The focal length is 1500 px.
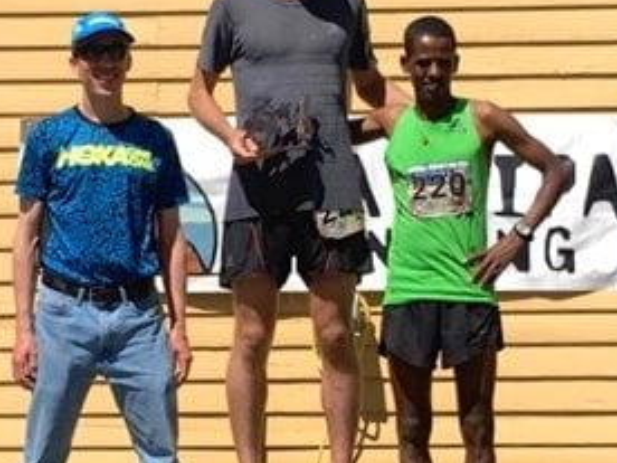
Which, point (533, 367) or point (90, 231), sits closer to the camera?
point (90, 231)

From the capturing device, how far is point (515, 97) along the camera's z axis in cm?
649

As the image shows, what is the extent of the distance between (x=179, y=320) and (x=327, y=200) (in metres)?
0.62

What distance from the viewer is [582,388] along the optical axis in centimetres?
645

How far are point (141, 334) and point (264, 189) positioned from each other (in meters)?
0.62

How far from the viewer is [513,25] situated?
6.52 meters

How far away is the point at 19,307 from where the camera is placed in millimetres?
4801

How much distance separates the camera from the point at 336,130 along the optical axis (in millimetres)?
4878

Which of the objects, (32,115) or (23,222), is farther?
(32,115)

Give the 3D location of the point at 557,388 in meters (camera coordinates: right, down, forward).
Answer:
(1.07, 0.67, 6.45)

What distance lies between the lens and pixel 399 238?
5091 millimetres

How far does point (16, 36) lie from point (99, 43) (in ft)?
6.19

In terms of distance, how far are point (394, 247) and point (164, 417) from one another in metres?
0.98

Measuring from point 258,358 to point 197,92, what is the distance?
90 centimetres

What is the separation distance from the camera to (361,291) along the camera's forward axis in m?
6.46

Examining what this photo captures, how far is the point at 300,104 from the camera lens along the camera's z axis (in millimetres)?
4851

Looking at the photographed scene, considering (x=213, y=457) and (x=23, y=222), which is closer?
(x=23, y=222)

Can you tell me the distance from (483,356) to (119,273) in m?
1.24

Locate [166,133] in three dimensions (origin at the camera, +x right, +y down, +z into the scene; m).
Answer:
(-0.47, -0.33, 5.00)

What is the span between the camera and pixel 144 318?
4804mm

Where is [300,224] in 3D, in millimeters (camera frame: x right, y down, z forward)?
(-26, -22, 4914)
